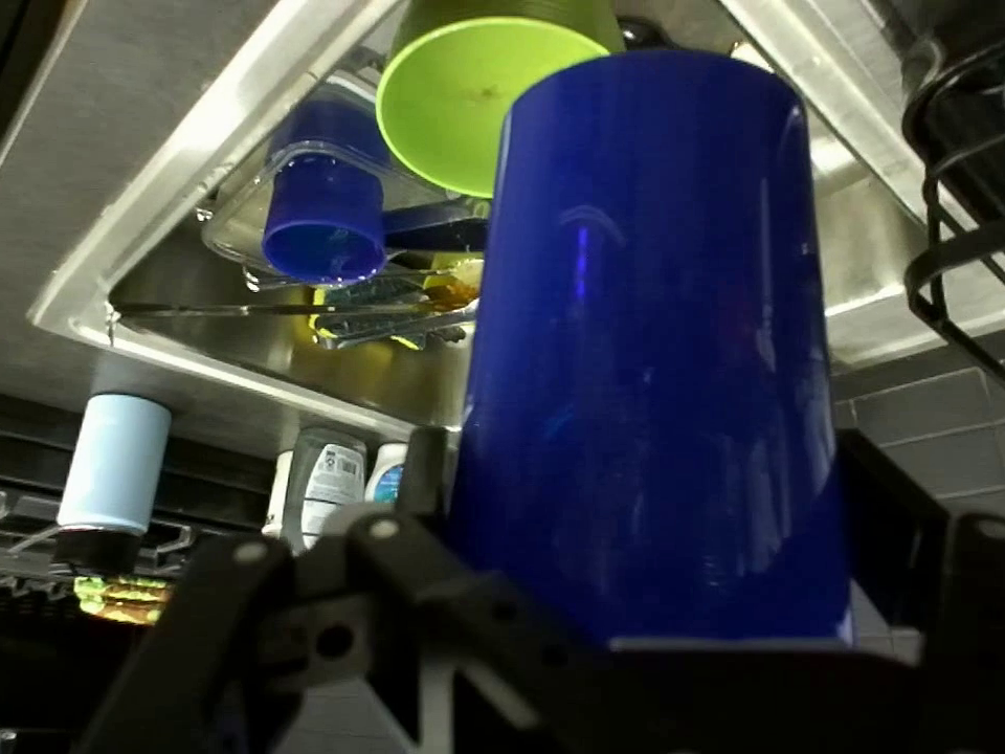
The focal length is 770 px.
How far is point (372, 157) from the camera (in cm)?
47.2
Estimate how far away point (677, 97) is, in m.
0.145
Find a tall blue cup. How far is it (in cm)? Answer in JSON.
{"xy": [647, 499], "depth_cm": 12.2}
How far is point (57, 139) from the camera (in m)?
0.374
